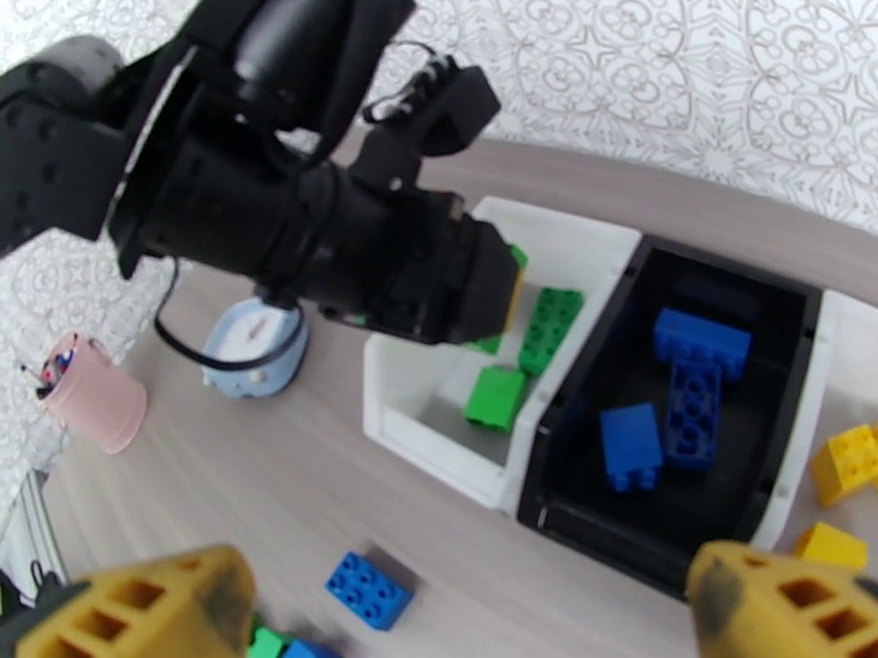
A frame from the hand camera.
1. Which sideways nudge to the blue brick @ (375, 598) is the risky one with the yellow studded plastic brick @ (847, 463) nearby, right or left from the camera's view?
Right.
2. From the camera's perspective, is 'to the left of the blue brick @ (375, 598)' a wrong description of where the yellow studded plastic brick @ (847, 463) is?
Yes.
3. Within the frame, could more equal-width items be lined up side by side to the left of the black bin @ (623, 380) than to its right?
Yes.
